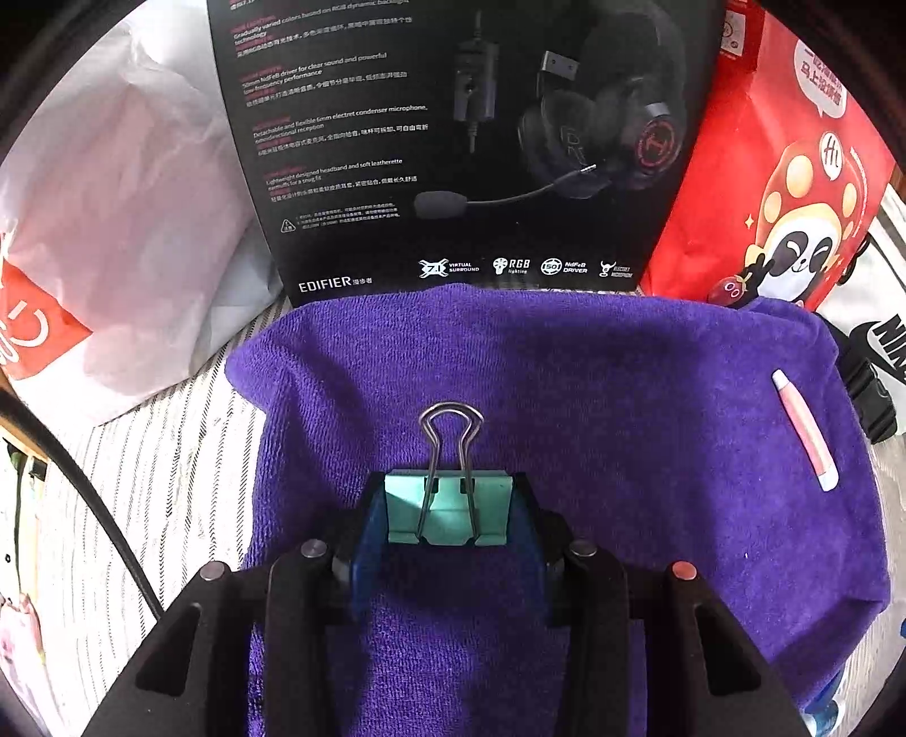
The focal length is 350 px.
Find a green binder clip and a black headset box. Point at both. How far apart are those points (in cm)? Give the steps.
Green binder clip: at (439, 508), depth ~ 10.9 cm
Black headset box: at (417, 144), depth ~ 11.1 cm
Gap in the image plane ~ 13.5 cm
Depth gap = 11.1 - 10.9 = 0.2 cm
Straight-line distance = sqrt(gap in the image plane**2 + depth gap**2) = sqrt(13.5**2 + 0.2**2) = 13.5 cm
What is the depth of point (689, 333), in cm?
14.0
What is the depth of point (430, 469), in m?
0.11
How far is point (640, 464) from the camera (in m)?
0.13
